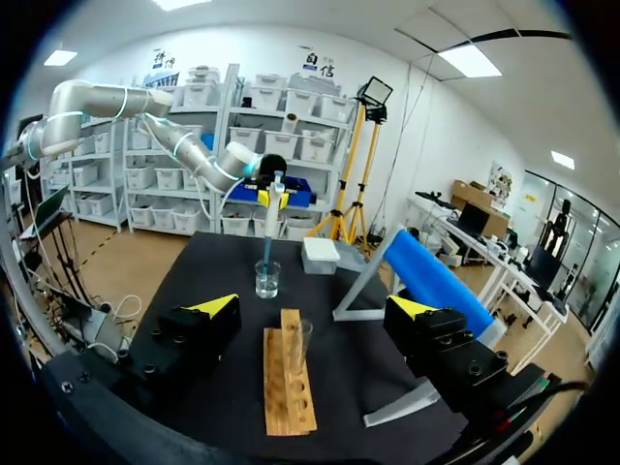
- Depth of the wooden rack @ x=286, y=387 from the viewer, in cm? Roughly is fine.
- approximately 23 cm
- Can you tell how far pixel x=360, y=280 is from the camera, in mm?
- approximately 433 mm
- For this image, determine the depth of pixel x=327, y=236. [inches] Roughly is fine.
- approximately 88 in
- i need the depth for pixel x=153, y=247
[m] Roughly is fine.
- approximately 1.63 m
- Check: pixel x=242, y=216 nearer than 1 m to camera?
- no
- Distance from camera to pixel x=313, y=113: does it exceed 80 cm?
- yes
